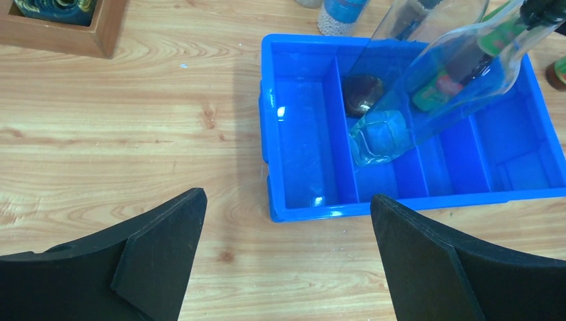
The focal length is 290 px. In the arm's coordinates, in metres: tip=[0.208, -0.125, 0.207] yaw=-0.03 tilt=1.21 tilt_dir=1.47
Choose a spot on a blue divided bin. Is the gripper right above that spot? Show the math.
Blue divided bin: at (492, 162)
Spot straight below the gripper: (257, 233)
Error right in the image ≈ 0.331 m
Error up in the image ≈ 0.110 m
Image right, in the arm's axes = (cos(yaw), sin(yaw)) = (cos(-0.03), sin(-0.03)) = (1.000, -0.030)
Image up, in the arm's axes = (-sin(yaw), cos(yaw)) = (0.030, 1.000)
Move = error right × image right + error up × image up = 0.331 × (1.000, -0.030) + 0.110 × (0.030, 1.000) = (0.334, 0.100) m
New position = tip + move = (0.208, -0.125) + (0.334, 0.100) = (0.542, -0.025) m
Distance to move = √(0.334² + 0.100²) = 0.349 m
Lined up (within 0.02 m)? 0.349 ≥ 0.02, so no
